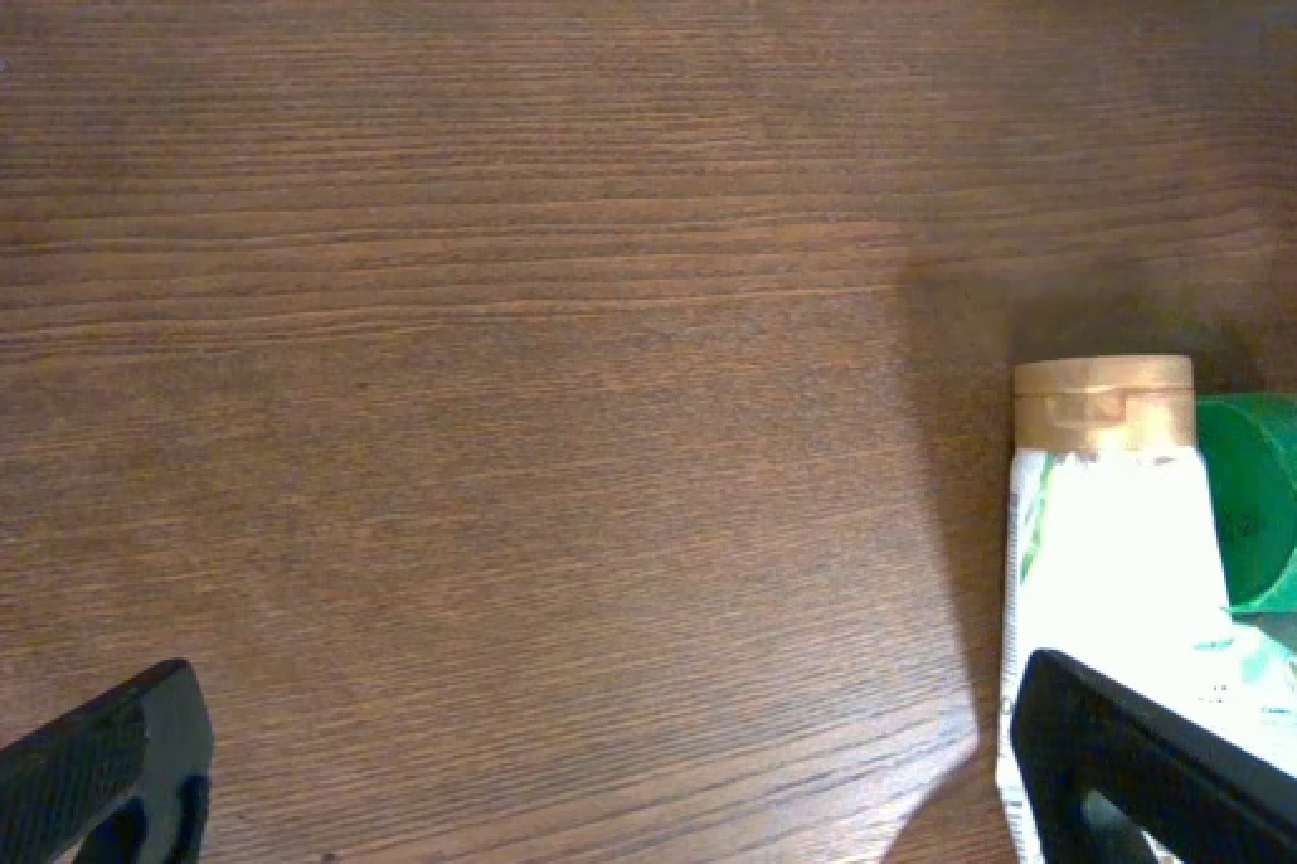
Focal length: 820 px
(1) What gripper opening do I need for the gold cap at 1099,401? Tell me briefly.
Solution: About 2.6 cm, judging by the image.
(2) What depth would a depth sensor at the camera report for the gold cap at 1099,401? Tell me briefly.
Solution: It's about 23.7 cm away.
